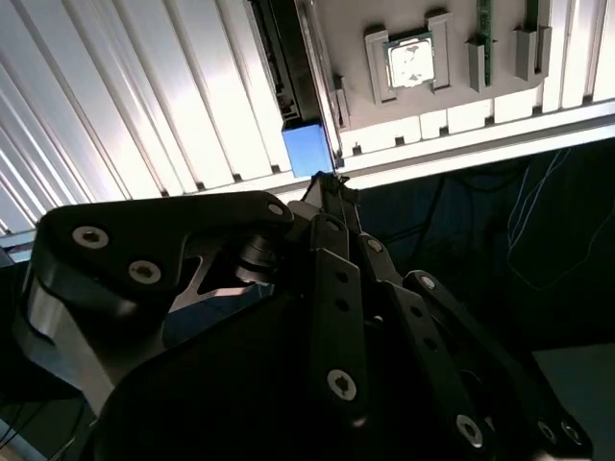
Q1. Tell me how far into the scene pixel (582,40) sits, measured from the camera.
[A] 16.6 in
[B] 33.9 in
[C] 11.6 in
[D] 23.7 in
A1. [C]

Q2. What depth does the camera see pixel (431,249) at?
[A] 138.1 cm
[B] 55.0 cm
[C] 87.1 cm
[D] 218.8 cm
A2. [A]

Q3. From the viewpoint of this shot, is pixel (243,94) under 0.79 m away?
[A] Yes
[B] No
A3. [A]

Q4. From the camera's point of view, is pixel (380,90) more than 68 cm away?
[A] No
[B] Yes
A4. [A]

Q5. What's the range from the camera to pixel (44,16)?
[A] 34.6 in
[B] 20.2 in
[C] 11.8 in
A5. [C]

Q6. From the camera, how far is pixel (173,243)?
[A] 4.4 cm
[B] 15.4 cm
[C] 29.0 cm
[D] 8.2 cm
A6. [D]

